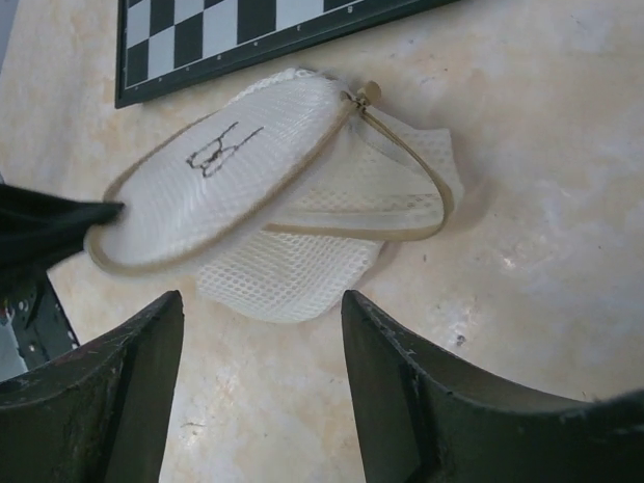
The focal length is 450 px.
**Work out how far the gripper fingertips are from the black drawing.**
about 3.5 inches

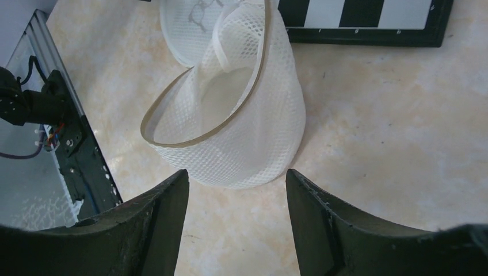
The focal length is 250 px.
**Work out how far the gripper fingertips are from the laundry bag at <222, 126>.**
about 1.5 inches

